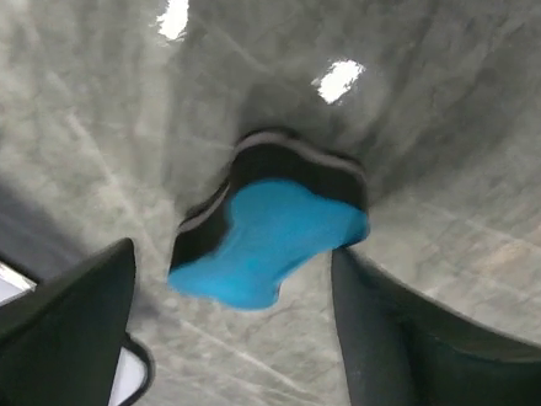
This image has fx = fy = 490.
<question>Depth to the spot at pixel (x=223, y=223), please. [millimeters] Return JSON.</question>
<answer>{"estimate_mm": 134}</answer>
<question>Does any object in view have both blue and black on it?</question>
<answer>Yes, one does</answer>
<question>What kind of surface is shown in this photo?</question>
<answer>A scuffed grey surface</answer>
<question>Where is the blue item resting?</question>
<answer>The blue item is lying on the grey surface, just beyond the gripper's fingers.</answer>
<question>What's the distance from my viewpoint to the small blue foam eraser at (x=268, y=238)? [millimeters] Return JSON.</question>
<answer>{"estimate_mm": 128}</answer>
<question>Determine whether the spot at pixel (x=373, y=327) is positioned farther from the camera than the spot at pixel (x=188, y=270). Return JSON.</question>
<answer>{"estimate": false}</answer>
